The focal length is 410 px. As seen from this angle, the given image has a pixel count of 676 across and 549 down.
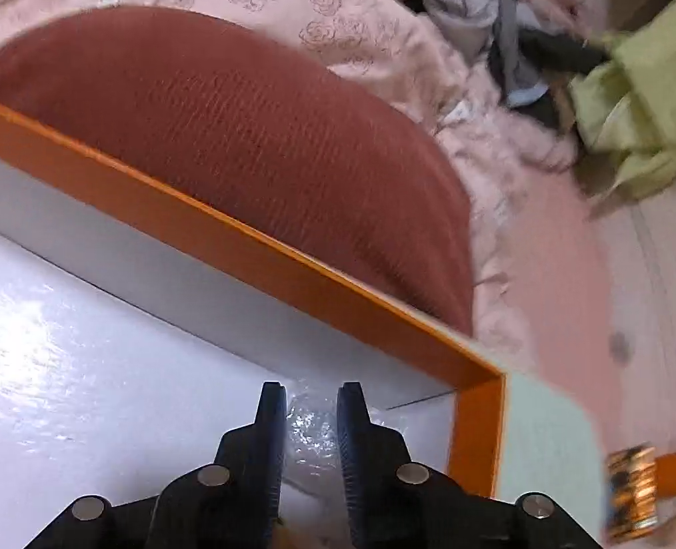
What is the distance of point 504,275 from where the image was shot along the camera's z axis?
474 millimetres

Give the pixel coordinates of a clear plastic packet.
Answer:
(309, 432)

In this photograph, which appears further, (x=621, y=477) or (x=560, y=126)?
(x=560, y=126)

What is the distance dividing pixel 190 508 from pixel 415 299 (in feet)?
0.512

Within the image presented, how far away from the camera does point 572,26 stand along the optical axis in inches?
28.95

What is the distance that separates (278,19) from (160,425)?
1.188 feet

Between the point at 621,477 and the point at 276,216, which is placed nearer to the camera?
the point at 276,216

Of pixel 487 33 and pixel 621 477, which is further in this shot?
pixel 487 33

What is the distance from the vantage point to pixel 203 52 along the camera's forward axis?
0.569ft

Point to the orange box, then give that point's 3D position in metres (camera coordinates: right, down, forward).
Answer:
[149, 204], at (-0.042, -0.016, 0.085)

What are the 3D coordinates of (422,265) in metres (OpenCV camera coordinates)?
(0.043, -0.005, 0.204)

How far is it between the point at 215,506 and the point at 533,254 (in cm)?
63.6

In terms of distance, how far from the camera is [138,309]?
0.129m

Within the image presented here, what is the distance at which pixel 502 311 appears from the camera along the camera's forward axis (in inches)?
18.32

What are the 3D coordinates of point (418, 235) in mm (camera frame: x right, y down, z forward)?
(41, -20, 207)

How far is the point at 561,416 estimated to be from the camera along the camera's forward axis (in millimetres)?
228

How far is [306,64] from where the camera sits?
206 millimetres

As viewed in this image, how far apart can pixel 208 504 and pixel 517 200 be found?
20.03 inches

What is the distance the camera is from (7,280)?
0.351 feet
